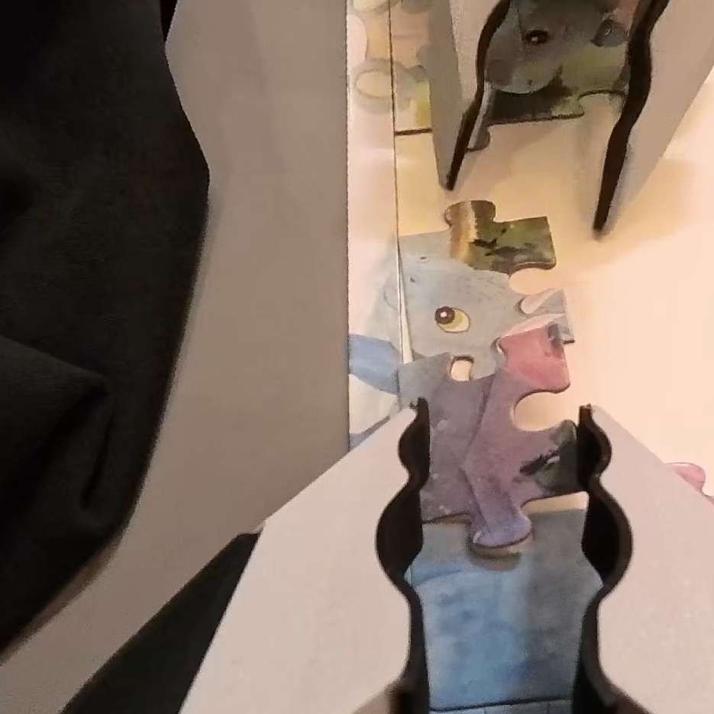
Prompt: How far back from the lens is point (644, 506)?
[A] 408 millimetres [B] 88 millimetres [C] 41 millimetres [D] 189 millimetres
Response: [B]

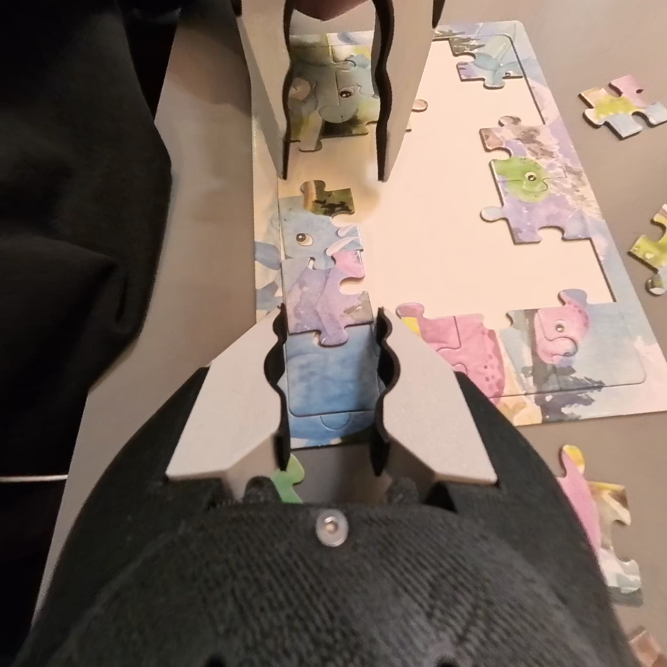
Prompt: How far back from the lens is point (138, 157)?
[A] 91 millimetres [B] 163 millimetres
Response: [B]

